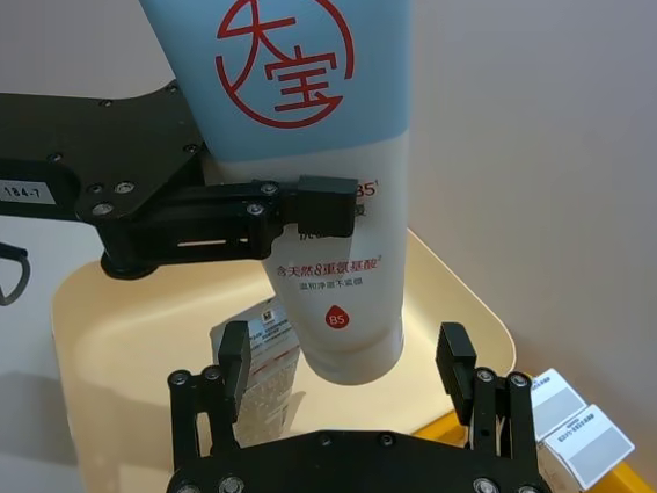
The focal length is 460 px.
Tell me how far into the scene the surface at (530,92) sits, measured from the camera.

~34.3 centimetres.

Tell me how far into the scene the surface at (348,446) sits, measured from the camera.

~11.9 centimetres.

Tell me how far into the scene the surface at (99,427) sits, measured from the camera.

~36.0 centimetres.

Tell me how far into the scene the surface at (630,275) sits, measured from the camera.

~31.1 centimetres.

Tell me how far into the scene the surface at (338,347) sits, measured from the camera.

~19.9 centimetres.

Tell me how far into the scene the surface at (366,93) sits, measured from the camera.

~12.4 centimetres.

